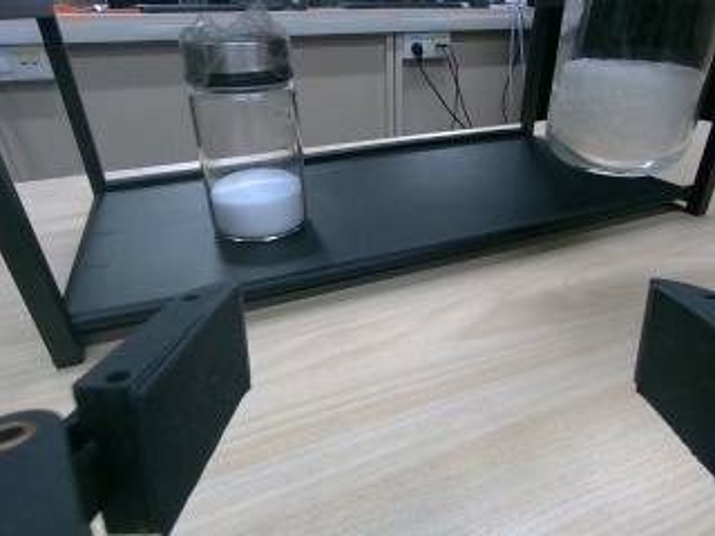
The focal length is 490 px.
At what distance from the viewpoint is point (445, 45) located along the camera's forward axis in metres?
1.639

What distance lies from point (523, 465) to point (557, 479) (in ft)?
0.035

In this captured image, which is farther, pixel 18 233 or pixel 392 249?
pixel 392 249

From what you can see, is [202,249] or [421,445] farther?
[202,249]

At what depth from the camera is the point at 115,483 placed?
69 millimetres

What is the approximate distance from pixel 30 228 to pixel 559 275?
242 mm

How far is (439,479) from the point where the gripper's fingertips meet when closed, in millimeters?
71

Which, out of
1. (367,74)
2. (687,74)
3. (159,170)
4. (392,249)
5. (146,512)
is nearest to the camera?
(146,512)

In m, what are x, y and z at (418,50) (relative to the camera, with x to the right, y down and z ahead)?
(0.210, -0.737, 1.624)

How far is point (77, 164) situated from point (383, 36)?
1.022 metres

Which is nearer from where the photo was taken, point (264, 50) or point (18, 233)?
point (18, 233)

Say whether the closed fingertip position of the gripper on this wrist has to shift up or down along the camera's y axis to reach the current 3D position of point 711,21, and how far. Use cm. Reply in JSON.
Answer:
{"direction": "up", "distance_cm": 9.6}

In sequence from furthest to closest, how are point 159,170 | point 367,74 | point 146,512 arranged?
point 367,74, point 159,170, point 146,512

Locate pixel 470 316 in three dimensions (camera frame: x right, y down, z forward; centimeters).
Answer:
(5.4, 2.3, 22.9)

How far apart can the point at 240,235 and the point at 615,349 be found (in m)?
0.205

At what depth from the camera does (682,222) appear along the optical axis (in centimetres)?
31.1

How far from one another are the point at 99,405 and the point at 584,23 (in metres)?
0.194

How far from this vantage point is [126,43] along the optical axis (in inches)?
55.31

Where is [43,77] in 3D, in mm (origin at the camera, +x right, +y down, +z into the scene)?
(-834, -511, 1370)

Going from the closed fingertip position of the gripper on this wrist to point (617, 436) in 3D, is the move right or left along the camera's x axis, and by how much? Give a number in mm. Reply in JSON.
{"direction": "right", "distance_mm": 70}

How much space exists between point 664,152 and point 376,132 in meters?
1.617

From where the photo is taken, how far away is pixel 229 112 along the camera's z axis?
9.93 inches

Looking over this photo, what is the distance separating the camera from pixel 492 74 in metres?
1.736

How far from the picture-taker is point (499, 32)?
1672mm

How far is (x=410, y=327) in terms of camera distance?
0.733 ft

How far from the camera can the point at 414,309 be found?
237mm

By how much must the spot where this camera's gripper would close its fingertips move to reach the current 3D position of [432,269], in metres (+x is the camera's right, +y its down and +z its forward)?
(0.022, -0.007, 0.159)
